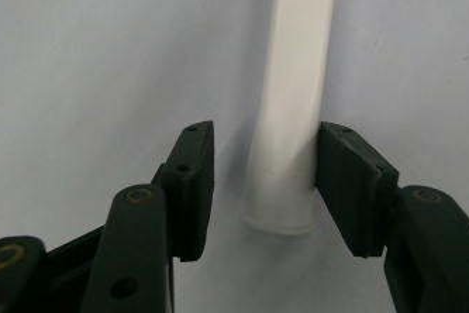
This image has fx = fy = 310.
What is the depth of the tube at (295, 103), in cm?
9.8
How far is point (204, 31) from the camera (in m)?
0.119
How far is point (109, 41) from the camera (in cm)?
12.3
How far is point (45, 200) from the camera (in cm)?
13.2
